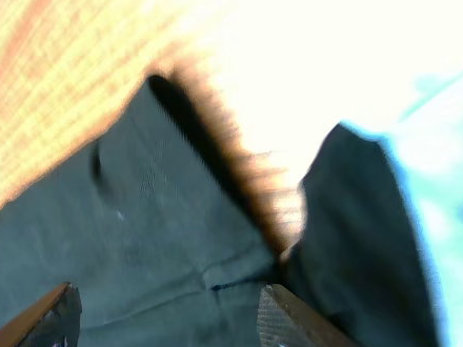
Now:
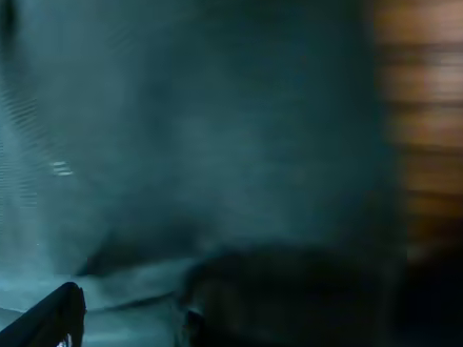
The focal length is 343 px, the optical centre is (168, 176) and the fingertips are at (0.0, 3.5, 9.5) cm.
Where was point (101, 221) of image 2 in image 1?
[137, 240]
